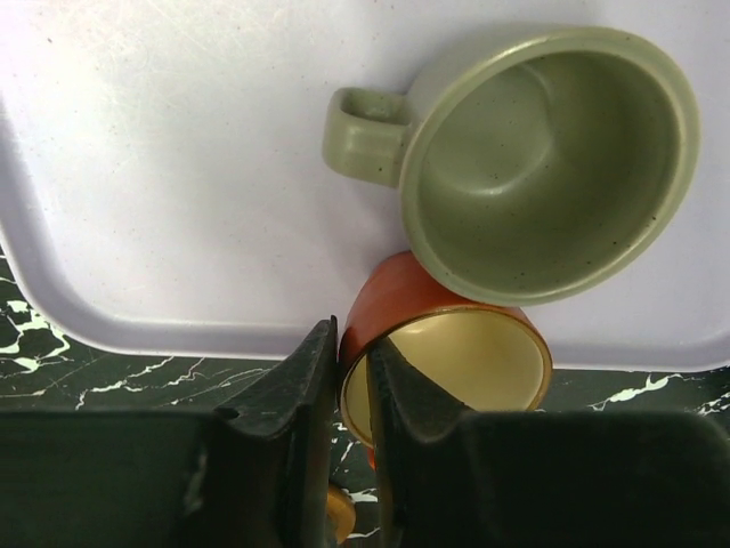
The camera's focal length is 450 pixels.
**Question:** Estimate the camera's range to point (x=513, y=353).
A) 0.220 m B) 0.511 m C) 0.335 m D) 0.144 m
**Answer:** D

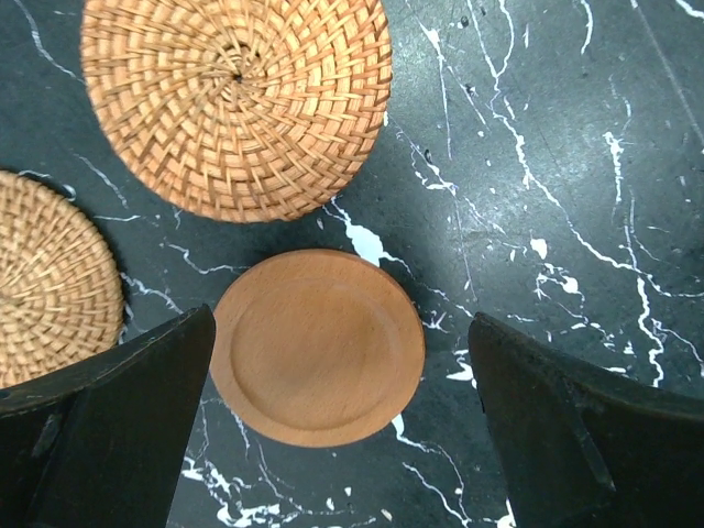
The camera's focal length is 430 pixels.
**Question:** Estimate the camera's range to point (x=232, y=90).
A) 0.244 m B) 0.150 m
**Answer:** B

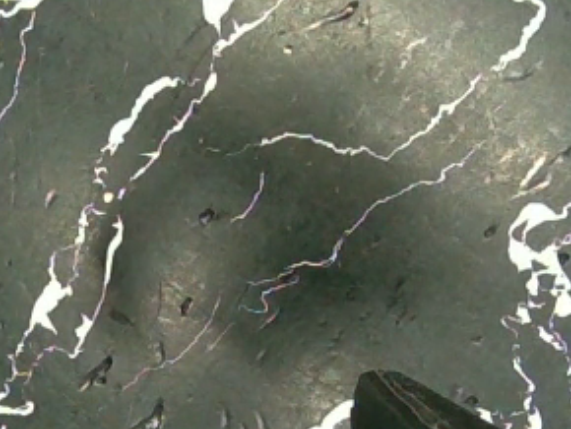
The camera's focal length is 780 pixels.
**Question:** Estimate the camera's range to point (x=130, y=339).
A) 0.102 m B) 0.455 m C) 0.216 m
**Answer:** C

